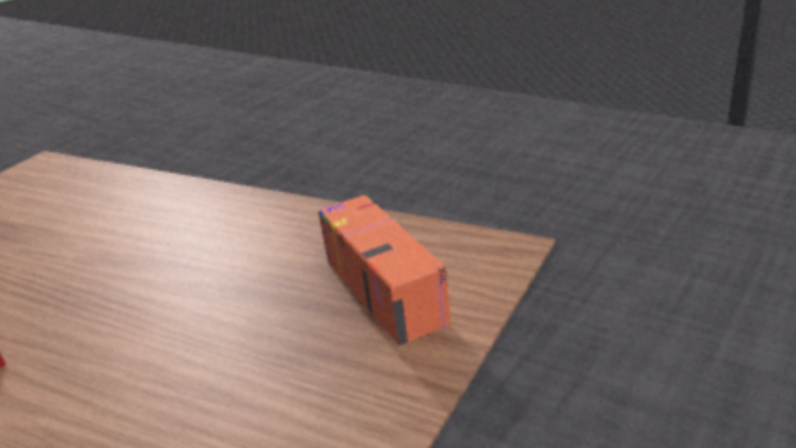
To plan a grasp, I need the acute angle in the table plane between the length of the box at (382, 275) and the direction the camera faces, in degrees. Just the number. 24
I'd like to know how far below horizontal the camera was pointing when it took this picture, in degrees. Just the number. 30
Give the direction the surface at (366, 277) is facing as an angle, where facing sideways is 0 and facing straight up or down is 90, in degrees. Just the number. 1
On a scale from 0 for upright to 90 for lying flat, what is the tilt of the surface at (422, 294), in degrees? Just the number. 0
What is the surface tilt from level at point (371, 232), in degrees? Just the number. 0
